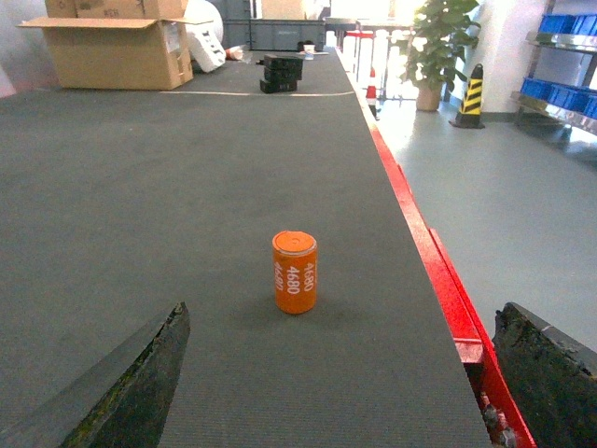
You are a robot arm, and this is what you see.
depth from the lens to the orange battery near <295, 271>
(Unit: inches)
Around 14.8 inches.

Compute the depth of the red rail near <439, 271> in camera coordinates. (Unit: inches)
I'd estimate 18.6 inches.

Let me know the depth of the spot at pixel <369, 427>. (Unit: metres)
The camera is 0.297 metres from the spot at pixel <369, 427>.

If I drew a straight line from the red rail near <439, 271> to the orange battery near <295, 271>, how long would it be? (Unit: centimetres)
~20.6 centimetres

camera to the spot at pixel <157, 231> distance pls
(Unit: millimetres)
I'd say 554 millimetres.

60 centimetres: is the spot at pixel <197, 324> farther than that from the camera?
No

